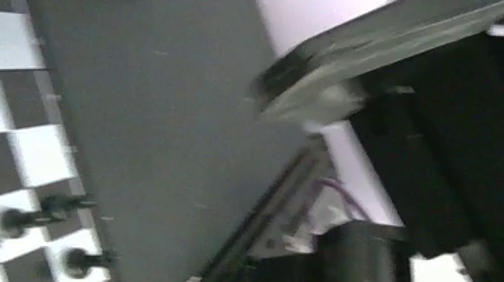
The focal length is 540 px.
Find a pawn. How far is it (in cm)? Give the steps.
Location: (81, 261)
Opposite edges: (64, 264), (112, 264)
Size in the image = 112 - 64 = 48 px
Real size ≈ 2.7 cm
Distance = focal length × real size / size in the image = 540 × 2.7 / 48 = 30.4 cm
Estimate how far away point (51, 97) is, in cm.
31.4
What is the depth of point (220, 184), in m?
0.489
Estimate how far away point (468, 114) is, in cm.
15.4
